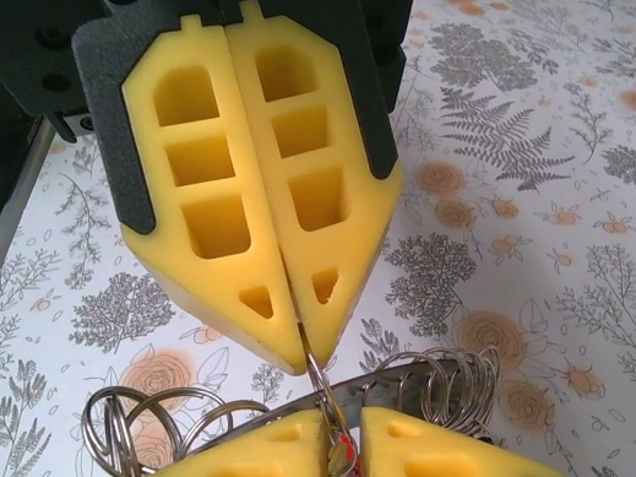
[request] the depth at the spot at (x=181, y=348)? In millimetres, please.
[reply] 284 millimetres.
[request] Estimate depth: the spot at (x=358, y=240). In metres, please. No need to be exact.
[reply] 0.09 metres.
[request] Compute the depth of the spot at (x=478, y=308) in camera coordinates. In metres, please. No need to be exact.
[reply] 0.30 metres.
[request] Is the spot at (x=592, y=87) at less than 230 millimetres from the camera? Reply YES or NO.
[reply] NO.
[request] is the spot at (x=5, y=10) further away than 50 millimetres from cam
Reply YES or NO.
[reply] YES.
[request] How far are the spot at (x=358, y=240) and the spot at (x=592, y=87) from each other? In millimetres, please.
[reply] 485 millimetres.
